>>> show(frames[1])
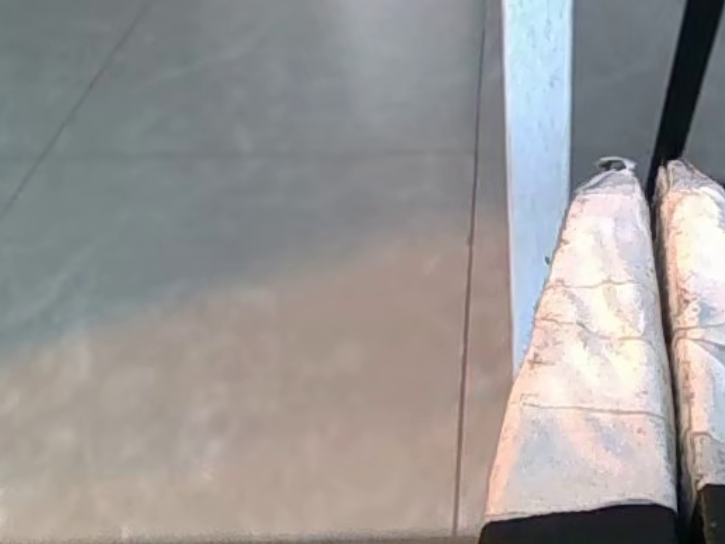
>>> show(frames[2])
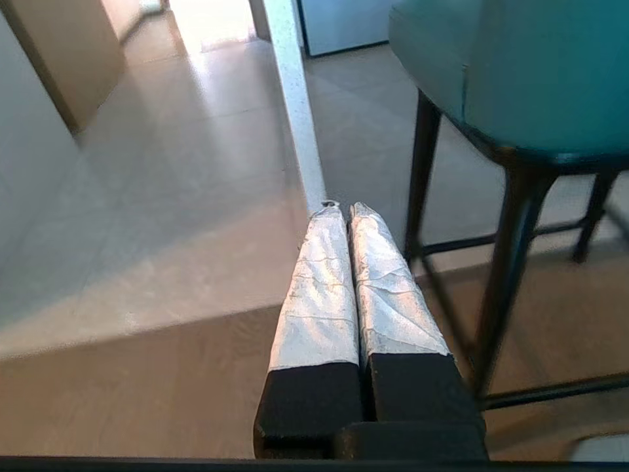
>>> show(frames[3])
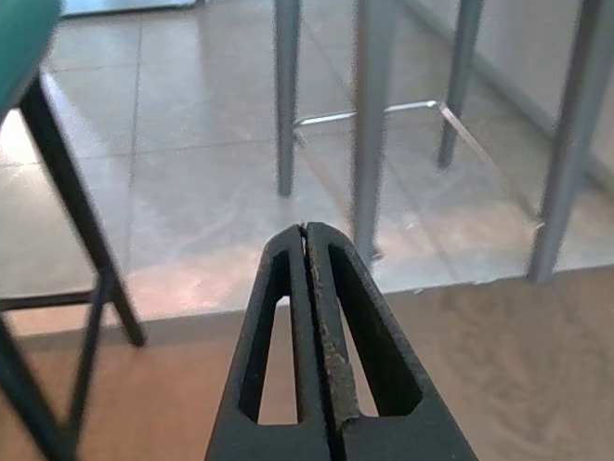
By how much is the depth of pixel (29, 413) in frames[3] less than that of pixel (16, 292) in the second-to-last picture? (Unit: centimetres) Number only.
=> 69.7
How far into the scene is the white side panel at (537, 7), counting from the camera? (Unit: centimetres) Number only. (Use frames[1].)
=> 51.4
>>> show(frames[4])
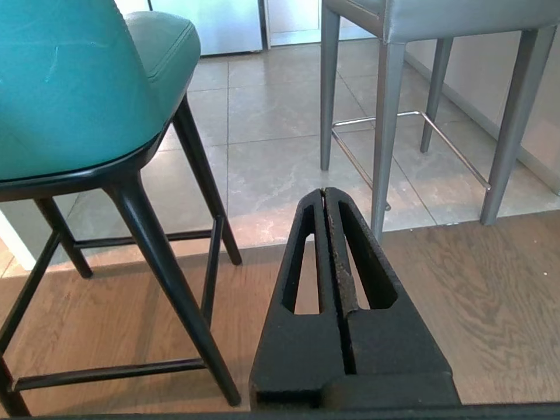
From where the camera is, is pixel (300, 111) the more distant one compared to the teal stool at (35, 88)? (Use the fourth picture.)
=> Yep.
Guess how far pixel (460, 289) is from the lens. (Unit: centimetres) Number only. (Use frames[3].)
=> 109.7
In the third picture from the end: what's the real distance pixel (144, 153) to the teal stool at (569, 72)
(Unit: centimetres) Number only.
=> 176.1
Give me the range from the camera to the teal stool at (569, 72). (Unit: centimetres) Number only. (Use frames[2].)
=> 31.2
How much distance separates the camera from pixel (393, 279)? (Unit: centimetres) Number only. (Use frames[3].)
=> 112.1
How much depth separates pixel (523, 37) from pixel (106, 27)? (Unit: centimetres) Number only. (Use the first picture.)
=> 119.6
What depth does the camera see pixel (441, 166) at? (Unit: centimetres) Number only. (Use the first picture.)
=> 130.4
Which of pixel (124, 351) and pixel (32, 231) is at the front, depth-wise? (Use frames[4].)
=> pixel (124, 351)
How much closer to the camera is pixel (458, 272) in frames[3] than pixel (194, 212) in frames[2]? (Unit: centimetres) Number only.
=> 26.2
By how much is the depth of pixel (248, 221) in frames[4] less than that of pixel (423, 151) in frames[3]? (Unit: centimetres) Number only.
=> 34.7
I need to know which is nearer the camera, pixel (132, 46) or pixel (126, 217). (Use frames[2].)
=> pixel (126, 217)
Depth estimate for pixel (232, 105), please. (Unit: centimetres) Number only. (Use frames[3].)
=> 169.8
